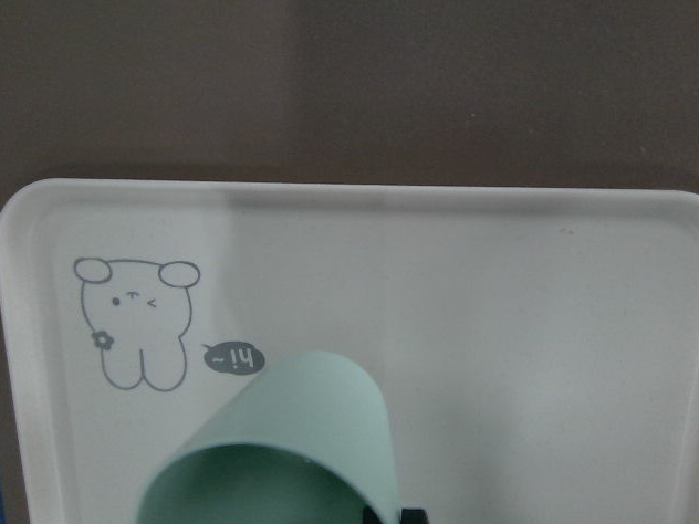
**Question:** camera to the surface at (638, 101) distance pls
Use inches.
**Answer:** About 7.6 inches.

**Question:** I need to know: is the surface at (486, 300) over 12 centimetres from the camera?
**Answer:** yep

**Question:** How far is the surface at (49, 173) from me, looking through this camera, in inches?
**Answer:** 9.0 inches or so.

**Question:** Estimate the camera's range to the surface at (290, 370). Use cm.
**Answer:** Somewhere near 20.5 centimetres.

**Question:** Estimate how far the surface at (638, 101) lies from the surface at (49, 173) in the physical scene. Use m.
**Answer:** Roughly 0.248 metres.

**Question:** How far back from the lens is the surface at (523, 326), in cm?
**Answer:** It's about 21.2 centimetres away.

